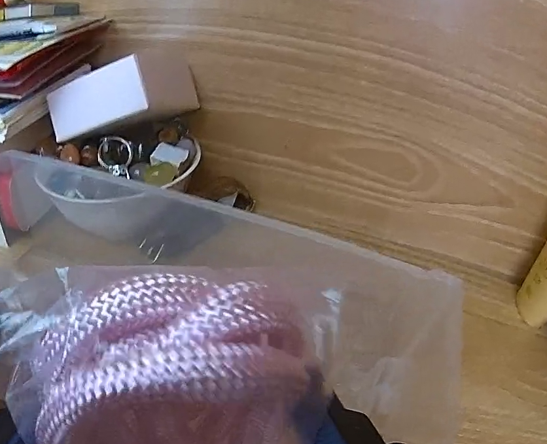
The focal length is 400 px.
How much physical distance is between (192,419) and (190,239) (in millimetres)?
123

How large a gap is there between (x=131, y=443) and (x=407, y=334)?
14.0 cm

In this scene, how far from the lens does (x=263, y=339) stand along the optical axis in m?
0.081

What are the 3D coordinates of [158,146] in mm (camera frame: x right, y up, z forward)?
(-71, 49, 245)

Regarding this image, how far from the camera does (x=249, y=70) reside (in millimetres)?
260

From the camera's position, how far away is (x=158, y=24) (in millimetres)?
251

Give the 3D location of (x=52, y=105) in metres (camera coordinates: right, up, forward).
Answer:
(-0.133, 0.077, 0.218)

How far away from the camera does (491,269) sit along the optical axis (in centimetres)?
29.4

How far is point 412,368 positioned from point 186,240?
126 mm

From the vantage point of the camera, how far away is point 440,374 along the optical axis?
0.130m

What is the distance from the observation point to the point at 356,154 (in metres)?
0.277

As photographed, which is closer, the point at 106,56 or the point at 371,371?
the point at 371,371

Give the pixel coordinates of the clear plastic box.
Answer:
(408,361)

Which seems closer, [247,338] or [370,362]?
[247,338]

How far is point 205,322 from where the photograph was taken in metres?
0.079

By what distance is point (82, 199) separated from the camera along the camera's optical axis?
20.6 cm

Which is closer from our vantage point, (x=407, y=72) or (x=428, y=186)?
(x=407, y=72)

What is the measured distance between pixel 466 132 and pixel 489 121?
19 mm

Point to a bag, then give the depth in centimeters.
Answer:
(167, 361), 7.3 centimeters
